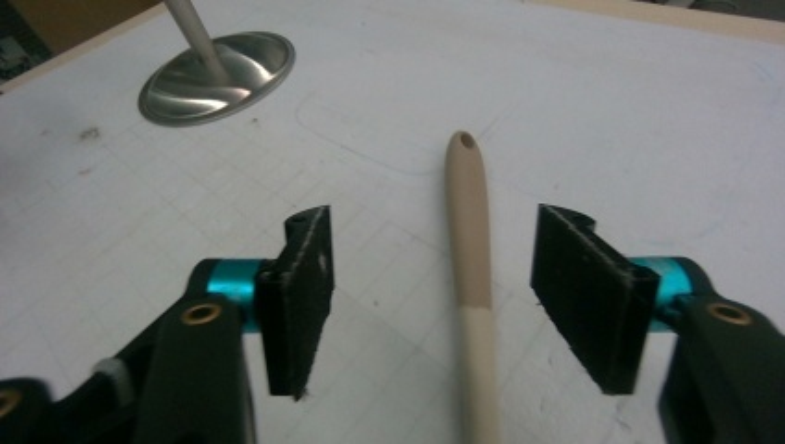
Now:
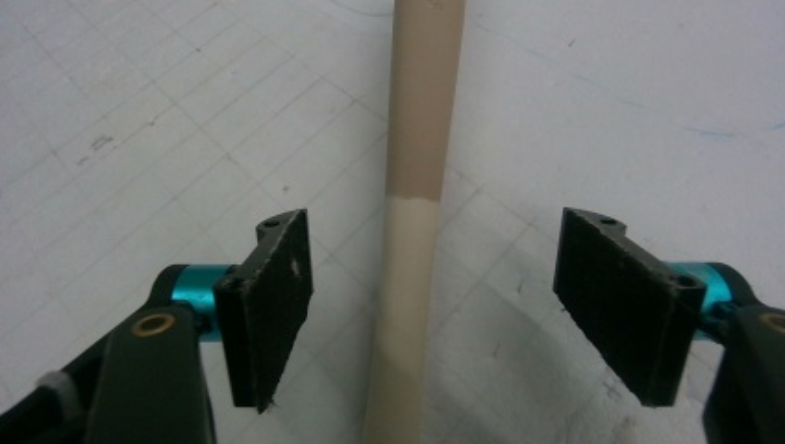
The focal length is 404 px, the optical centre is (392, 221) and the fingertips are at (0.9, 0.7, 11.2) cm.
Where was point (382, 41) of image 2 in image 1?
[426, 193]
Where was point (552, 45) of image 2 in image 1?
[543, 189]
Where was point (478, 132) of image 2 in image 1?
[503, 254]
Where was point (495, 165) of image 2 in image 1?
[518, 277]
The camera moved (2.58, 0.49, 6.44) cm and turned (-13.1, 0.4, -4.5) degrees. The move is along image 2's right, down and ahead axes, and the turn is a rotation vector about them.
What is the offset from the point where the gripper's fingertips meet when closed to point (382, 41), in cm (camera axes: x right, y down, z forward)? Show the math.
Match in image 1: (426, 193)
Lens distortion: small
With the camera's turn undone = (426, 193) rotated by (13.1, -0.4, 4.5) degrees = (430, 100)
Disparity in y = 100 − 41 = 59 px
Pixels from centre = 100 − 221 = -121 px
Depth = (focal length × move down − pixels from centre × move ahead) / disparity = (404 × 0.49 − (-121) × 6.44) / 59 = (197.96 − (-779.24)) / 59 = 977.2 / 59 = 16.6 cm
Right of the camera = (x − centre x) × depth / focal length = (382 − 392) × 16.6 / 404 = -0.4 cm
Down from the camera = (y − centre y) × depth / focal length = (41 − 221) × 16.6 / 404 = -7.4 cm
Offset = (right, down, depth) − fingertips = (-0.4, -7.4, 16.6) − (0.9, 0.7, 11.2) = (-1.3, -8.1, 5.4) cm
Is that point where the fingertips would close? no
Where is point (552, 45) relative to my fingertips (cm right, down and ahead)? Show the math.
Match in image 1: (543, 189)
Lens distortion: small
With the camera's turn undone = (543, 189) rotated by (13.1, -0.4, 4.5) degrees = (552, 106)
Disparity in y = 106 − 45 = 61 px
Pixels from centre = 106 − 221 = -115 px
Depth = (focal length × move down − pixels from centre × move ahead) / disparity = (404 × 0.49 − (-115) × 6.44) / 61 = (197.96 − (-740.6)) / 61 = 938.56 / 61 = 15.4 cm
Right of the camera = (x − centre x) × depth / focal length = (552 − 392) × 15.4 / 404 = 6.1 cm
Down from the camera = (y − centre y) × depth / focal length = (45 − 221) × 15.4 / 404 = -6.7 cm
Offset = (right, down, depth) − fingertips = (6.1, -6.7, 15.4) − (0.9, 0.7, 11.2) = (5.2, -7.4, 4.2) cm
Is that point where the fingertips would close? no
